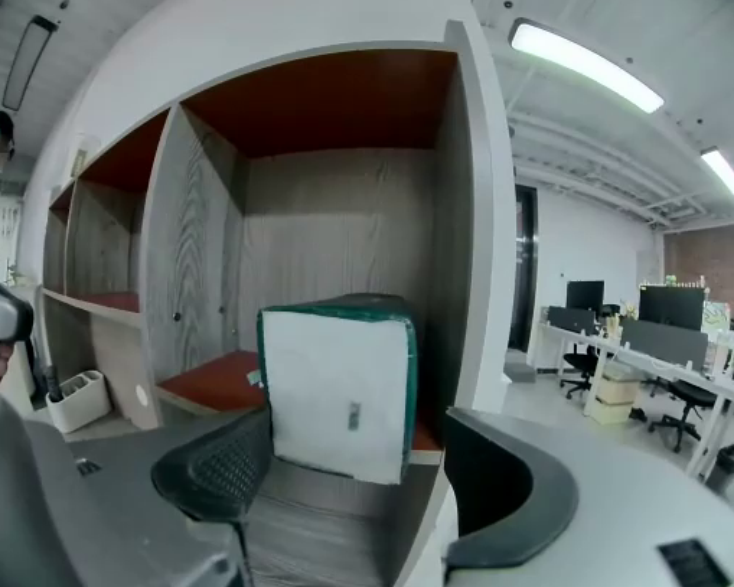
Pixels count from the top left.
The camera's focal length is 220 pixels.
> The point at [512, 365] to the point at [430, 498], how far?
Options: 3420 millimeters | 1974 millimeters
3420 millimeters
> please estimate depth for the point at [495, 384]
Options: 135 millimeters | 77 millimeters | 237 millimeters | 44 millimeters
237 millimeters
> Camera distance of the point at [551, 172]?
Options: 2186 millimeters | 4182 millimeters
2186 millimeters
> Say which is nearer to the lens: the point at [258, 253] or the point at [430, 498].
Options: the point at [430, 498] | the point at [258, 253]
the point at [430, 498]
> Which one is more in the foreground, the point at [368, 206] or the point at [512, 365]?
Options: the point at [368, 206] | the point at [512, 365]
the point at [368, 206]
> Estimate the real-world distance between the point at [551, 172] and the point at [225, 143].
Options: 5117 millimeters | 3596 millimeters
3596 millimeters
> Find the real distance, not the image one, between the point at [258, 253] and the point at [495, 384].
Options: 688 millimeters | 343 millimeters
343 millimeters
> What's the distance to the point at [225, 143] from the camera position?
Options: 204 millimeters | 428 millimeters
204 millimeters
